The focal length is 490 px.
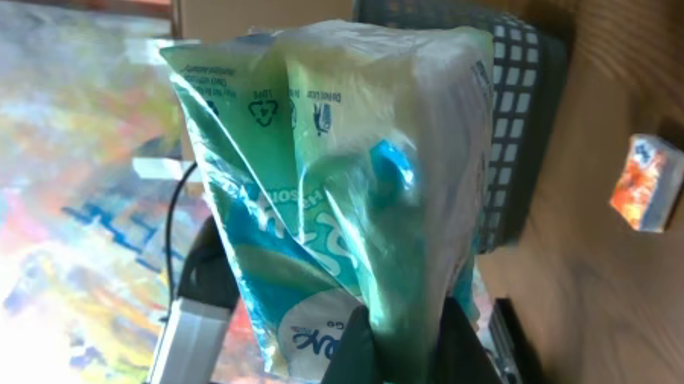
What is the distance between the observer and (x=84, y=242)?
3.909 feet

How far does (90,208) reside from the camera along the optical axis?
3.766 ft

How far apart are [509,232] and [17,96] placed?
96.6 cm

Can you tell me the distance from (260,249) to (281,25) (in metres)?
0.862

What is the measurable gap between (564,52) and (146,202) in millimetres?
920

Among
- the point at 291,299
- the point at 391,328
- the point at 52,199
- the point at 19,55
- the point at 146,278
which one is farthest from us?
the point at 146,278

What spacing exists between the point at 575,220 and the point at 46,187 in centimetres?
106.5

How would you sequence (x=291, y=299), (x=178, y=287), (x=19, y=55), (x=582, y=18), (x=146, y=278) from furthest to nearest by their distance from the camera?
(x=146, y=278), (x=19, y=55), (x=582, y=18), (x=178, y=287), (x=291, y=299)

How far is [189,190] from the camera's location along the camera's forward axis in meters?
1.117

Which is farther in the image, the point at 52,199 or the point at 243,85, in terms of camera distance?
the point at 52,199

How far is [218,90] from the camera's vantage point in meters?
0.099

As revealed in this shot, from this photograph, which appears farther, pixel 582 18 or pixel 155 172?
pixel 155 172

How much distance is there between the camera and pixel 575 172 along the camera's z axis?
0.565 metres

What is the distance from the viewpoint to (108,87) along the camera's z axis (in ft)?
3.310

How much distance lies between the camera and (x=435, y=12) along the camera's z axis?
22.70 inches

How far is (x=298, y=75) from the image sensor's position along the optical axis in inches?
3.49

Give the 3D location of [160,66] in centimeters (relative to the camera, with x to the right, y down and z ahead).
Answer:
(-35.0, -24.7, 98.3)

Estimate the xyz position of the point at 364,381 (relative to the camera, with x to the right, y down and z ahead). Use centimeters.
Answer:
(0.3, 2.5, 6.8)

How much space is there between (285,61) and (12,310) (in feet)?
4.763

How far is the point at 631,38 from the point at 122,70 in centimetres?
89.5

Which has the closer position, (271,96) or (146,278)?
(271,96)

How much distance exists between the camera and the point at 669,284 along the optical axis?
39.1 cm

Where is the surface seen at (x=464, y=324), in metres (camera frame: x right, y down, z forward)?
(0.020, 0.022, 0.081)
